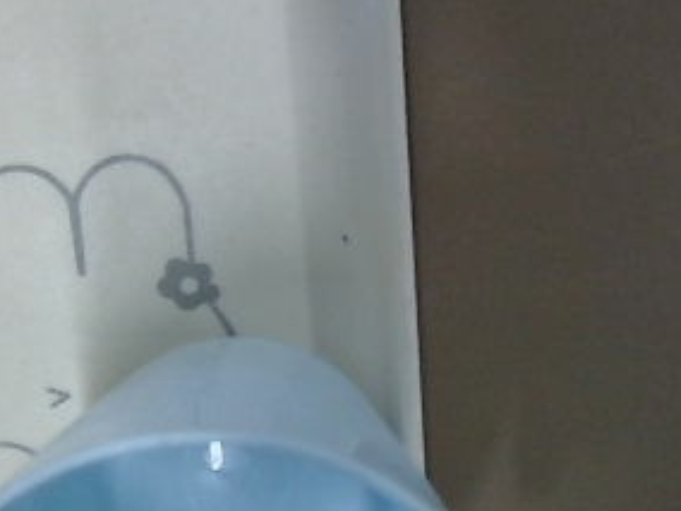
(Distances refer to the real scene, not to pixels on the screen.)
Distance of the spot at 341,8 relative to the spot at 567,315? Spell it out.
Seven centimetres

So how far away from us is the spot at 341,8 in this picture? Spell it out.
Nineteen centimetres

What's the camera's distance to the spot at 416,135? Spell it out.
Twenty centimetres

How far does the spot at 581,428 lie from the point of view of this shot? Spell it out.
Twenty-one centimetres

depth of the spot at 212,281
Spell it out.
Twenty centimetres

